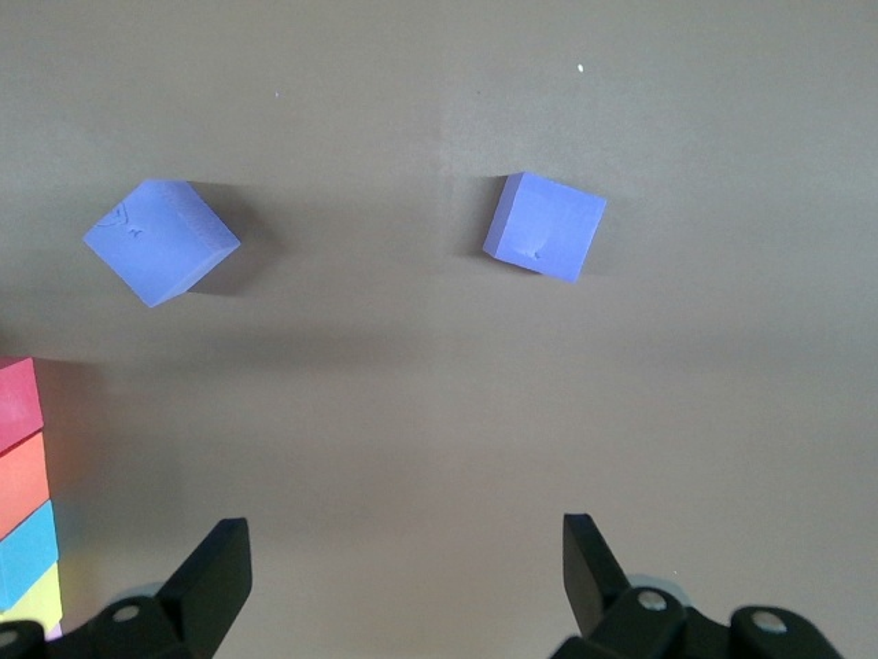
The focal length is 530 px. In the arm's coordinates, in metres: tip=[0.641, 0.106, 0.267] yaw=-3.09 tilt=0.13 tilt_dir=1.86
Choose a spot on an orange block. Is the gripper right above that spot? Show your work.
Orange block: at (22, 463)
Where the gripper would land: (414, 326)
Offset right in the picture ≈ -0.309 m
Offset up in the picture ≈ -0.097 m
Picture right, in the arm's axes = (cos(yaw), sin(yaw)) = (cos(-3.09), sin(-3.09)) = (-0.999, -0.052)
Picture up, in the arm's axes = (-sin(yaw), cos(yaw)) = (0.052, -0.999)
Move = offset right * picture right + offset up * picture up = -0.309 * (-0.999, -0.052) + (-0.097) * (0.052, -0.999) = (0.304, 0.113) m
New position = tip + move = (0.641, 0.106) + (0.304, 0.113) = (0.945, 0.219) m
Length of the move = sqrt(0.304^2 + 0.113^2) = 0.324 m
Lined up (within 0.02 m)? 0.324 >= 0.02, so no
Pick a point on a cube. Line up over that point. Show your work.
Cube: at (162, 239)
Where the gripper would land: (414, 326)
Offset right in the picture ≈ -0.160 m
Offset up in the picture ≈ 0.075 m
Picture right, in the arm's axes = (cos(yaw), sin(yaw)) = (cos(-3.09), sin(-3.09)) = (-0.999, -0.052)
Picture up, in the arm's axes = (-sin(yaw), cos(yaw)) = (0.052, -0.999)
Move = offset right * picture right + offset up * picture up = -0.160 * (-0.999, -0.052) + 0.075 * (0.052, -0.999) = (0.164, -0.067) m
New position = tip + move = (0.641, 0.106) + (0.164, -0.067) = (0.805, 0.039) m
Length of the move = sqrt(0.164^2 + (-0.067)^2) = 0.177 m
Already lined up (within 0.02 m)? 0.177 >= 0.02, so no
